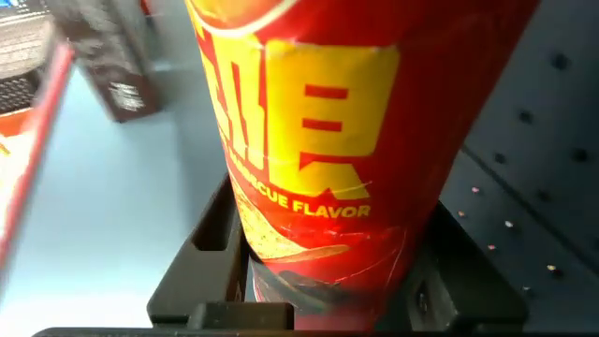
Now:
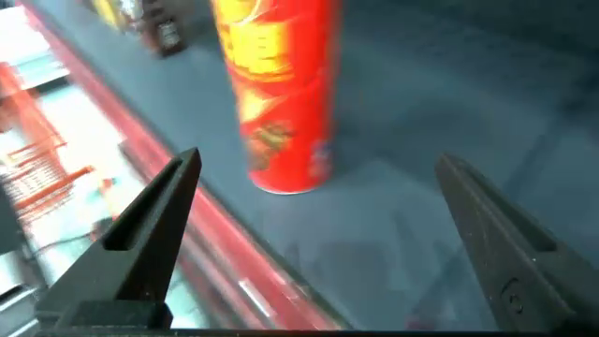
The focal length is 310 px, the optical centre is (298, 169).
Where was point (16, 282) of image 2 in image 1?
out of view
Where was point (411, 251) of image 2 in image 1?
out of view
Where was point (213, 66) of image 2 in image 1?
[177, 149]
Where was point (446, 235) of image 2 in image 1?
out of view
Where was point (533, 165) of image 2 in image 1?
out of view
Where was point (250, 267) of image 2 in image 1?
out of view
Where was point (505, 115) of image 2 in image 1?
out of view
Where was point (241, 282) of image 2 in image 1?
out of view
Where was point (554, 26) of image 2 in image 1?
out of view
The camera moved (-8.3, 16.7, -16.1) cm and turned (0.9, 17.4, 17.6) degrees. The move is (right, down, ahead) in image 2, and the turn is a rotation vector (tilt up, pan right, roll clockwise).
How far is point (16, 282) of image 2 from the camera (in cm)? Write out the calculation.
Same point in image 1: out of view, so can't triangulate
Estimated depth ≈ 32.1 cm
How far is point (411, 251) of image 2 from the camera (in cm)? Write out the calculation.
Same point in image 1: out of view, so can't triangulate
Estimated depth ≈ 21.7 cm
